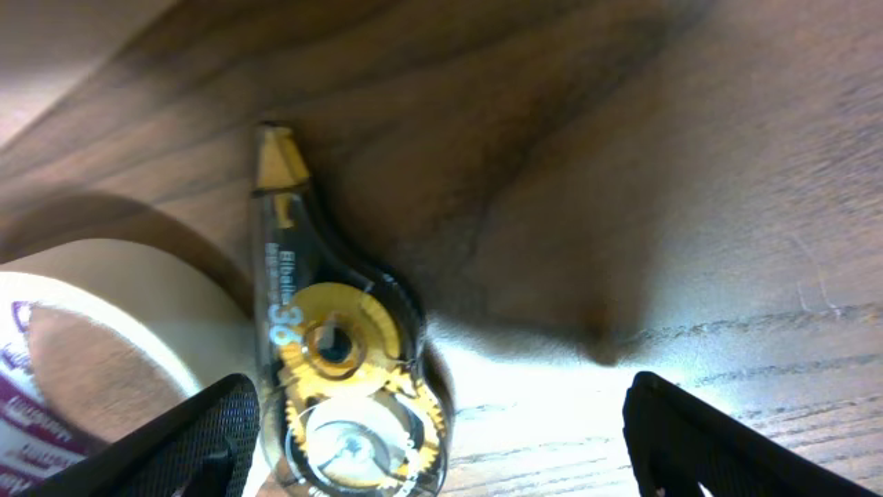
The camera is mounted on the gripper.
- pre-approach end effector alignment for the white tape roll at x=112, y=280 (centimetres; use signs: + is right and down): [-7.4, -2.2]
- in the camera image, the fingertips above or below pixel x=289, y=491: above
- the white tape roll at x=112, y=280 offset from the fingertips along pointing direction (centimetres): 1.6
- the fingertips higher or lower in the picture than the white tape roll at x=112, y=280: lower
